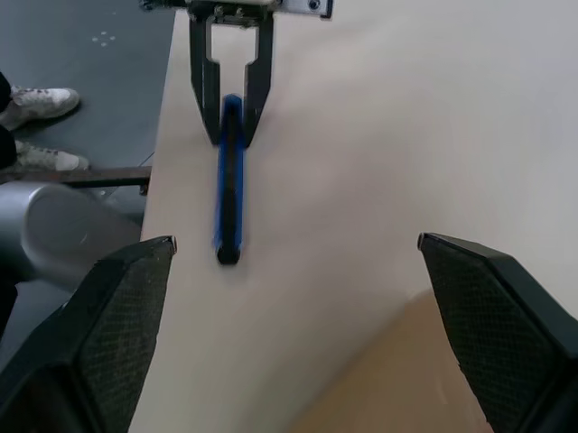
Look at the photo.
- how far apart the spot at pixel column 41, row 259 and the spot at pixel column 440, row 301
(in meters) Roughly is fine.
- 0.34 m.
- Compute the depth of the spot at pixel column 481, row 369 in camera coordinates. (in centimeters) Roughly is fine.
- 7 cm.
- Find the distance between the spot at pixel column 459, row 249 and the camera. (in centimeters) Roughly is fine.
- 8 cm.
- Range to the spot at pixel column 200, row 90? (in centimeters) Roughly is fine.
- 20 cm.
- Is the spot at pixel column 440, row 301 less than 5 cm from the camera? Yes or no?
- No.
